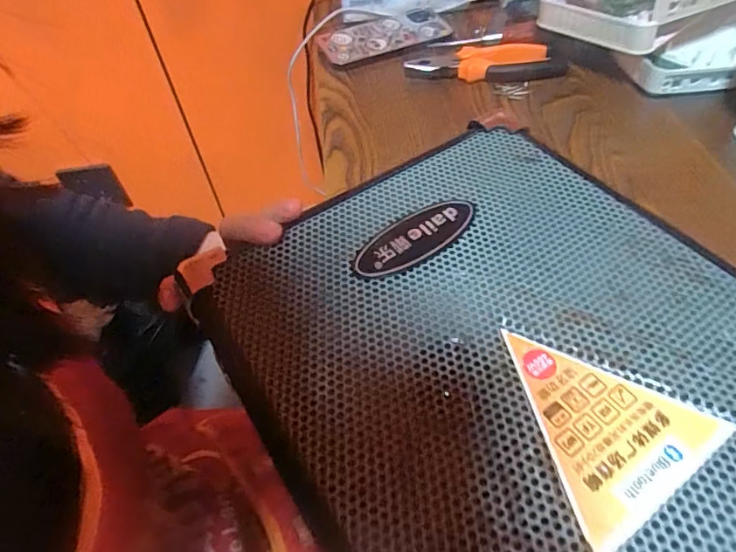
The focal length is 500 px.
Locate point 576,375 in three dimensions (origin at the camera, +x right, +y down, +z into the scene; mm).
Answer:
(82, 38, 198)

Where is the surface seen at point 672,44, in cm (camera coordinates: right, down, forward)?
(28.0, -21.3, 44.6)

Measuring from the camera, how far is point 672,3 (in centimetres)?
37.9

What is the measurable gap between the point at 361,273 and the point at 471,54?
0.34 meters

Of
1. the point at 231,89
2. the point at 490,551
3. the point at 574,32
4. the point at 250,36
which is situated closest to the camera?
the point at 490,551

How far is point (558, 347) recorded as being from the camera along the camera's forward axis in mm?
207

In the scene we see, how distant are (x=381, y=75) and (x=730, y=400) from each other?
424 mm

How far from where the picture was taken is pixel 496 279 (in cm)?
23.0

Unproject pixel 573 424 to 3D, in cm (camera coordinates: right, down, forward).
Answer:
(7.5, 5.4, 18.7)

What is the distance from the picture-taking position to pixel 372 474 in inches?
7.15

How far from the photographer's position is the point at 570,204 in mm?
250

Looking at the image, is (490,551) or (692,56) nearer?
(490,551)

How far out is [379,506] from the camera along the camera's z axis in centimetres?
17.5

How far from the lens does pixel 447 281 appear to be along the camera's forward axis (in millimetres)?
233

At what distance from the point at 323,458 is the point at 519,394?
0.253 ft

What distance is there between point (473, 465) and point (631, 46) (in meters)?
0.39

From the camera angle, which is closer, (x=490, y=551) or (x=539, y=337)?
(x=490, y=551)

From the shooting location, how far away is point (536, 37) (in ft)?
1.55

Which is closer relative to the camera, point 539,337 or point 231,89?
point 539,337

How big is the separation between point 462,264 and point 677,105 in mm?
332

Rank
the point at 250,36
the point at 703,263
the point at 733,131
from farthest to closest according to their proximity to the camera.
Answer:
the point at 250,36 → the point at 733,131 → the point at 703,263

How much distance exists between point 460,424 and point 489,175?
137mm

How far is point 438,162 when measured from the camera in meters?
0.28
